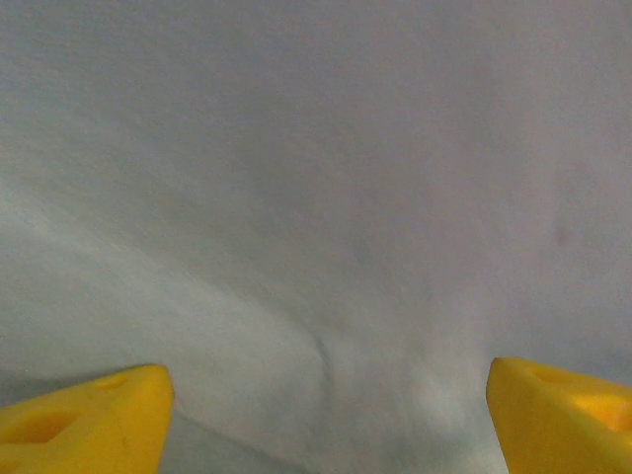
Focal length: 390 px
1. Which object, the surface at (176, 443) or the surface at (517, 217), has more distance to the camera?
surface at (517, 217)
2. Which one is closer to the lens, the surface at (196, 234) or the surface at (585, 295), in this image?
surface at (196, 234)
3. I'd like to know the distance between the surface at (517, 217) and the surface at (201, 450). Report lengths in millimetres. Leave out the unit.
141
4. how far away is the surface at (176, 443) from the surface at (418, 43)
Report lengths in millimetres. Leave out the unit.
141
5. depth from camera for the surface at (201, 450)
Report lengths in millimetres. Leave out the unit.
115
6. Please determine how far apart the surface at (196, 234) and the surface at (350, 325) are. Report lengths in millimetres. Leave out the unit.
59
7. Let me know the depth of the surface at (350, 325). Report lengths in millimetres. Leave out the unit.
130
